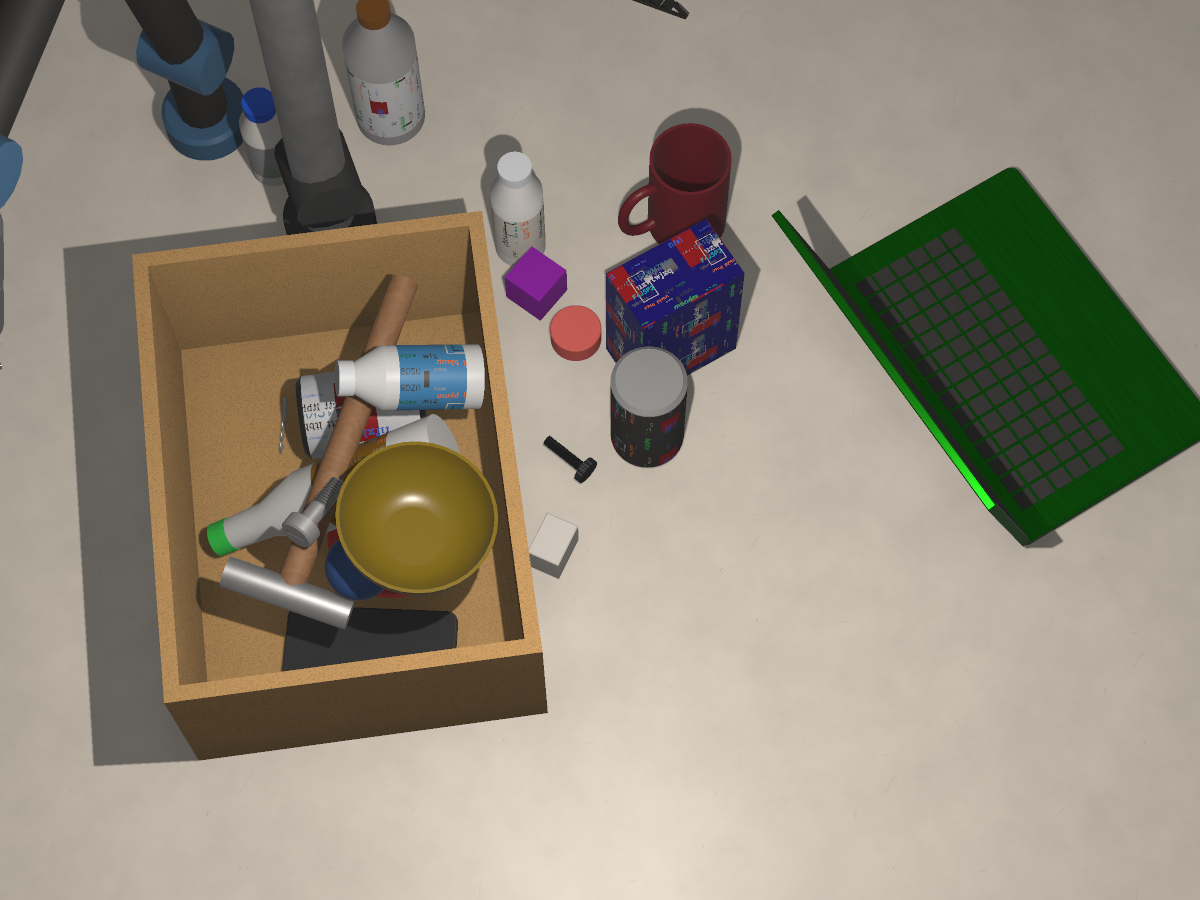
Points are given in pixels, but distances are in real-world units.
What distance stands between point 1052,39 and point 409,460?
31.22 inches

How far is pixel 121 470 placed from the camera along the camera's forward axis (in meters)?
2.116

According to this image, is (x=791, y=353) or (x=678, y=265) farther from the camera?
(x=791, y=353)

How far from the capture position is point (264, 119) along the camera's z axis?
2.131 metres

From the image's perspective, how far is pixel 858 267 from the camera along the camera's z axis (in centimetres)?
217.8

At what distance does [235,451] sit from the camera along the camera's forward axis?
2119 mm

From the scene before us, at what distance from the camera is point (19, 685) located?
2.038m

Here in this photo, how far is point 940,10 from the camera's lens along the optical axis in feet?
7.545

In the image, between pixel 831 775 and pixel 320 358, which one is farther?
pixel 320 358

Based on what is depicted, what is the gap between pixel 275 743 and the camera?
1.997 metres

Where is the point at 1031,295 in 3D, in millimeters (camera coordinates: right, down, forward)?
(396, -142, 2166)

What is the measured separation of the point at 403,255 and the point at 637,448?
265mm

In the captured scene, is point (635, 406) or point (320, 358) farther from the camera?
point (320, 358)

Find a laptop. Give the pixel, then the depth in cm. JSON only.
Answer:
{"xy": [1014, 354], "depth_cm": 214.2}

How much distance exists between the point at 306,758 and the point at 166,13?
0.646 meters

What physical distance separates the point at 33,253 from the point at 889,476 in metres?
0.819

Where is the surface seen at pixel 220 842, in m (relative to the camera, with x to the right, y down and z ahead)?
(-0.319, 0.330, 1.984)

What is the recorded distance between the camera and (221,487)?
210.6 cm

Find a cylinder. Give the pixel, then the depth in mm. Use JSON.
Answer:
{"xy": [575, 333], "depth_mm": 2141}
